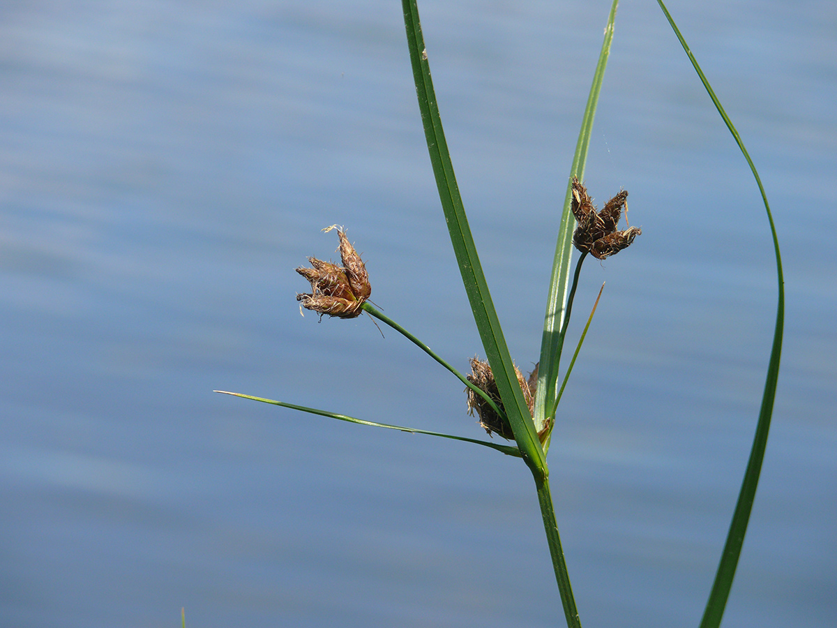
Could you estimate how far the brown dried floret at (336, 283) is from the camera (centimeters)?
21.3 cm.
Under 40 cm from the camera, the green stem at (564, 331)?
Yep.
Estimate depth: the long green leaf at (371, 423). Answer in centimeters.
20.7 cm.
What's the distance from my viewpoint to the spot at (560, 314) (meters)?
0.211 m.
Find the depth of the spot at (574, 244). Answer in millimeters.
226 mm.
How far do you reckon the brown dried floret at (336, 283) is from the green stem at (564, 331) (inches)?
1.9 in.
